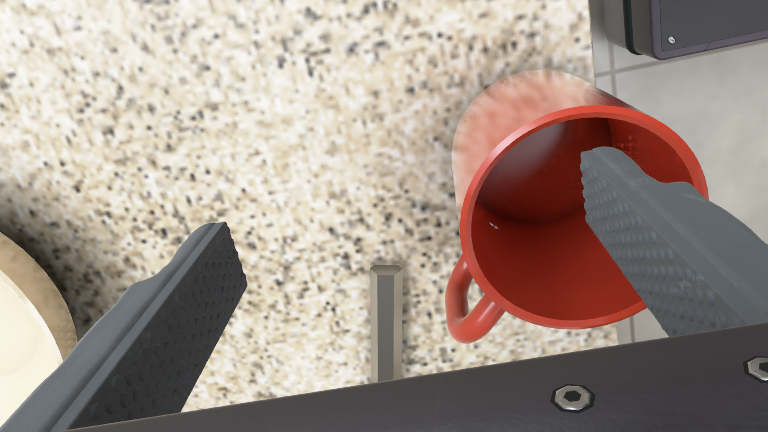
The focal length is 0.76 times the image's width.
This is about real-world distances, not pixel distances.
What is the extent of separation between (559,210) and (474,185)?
11.4cm

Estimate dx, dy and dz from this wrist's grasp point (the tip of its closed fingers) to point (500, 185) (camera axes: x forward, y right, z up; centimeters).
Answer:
(11.1, 5.2, 1.7)

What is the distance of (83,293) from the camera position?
0.34 m

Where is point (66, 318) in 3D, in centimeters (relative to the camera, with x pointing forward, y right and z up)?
(31.1, -16.8, -5.4)

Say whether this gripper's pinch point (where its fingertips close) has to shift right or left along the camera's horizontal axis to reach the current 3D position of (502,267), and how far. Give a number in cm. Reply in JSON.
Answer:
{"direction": "right", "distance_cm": 4.3}

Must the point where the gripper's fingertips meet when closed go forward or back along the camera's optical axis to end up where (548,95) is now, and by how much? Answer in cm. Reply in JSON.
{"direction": "forward", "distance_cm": 3.1}

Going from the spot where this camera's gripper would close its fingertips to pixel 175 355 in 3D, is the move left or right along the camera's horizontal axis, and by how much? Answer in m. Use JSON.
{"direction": "left", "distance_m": 0.057}

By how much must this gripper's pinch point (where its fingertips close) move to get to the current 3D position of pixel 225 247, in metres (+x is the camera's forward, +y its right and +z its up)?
(-0.002, -0.056, -0.008)

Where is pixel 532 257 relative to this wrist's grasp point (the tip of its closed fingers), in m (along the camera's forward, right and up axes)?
(0.083, 0.062, -0.017)

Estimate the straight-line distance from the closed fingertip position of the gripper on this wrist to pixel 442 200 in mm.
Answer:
125

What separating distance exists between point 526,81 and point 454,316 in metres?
0.11

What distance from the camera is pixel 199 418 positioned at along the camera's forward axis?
0.253 feet

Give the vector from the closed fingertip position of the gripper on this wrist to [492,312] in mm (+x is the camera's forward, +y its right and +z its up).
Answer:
(50, 37, -37)

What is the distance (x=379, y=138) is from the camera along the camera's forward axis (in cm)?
29.7

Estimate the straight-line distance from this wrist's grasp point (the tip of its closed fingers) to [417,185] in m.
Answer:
0.12

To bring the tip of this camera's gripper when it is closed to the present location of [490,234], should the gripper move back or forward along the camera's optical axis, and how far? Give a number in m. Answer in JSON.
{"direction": "forward", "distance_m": 0.087}

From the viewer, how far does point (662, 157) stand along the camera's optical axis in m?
0.22

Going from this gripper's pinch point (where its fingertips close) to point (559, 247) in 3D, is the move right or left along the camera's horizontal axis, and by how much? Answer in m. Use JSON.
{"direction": "right", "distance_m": 0.076}

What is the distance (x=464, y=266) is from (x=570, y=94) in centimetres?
10.6

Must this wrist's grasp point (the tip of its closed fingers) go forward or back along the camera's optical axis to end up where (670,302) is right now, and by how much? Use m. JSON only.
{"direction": "back", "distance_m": 0.066}
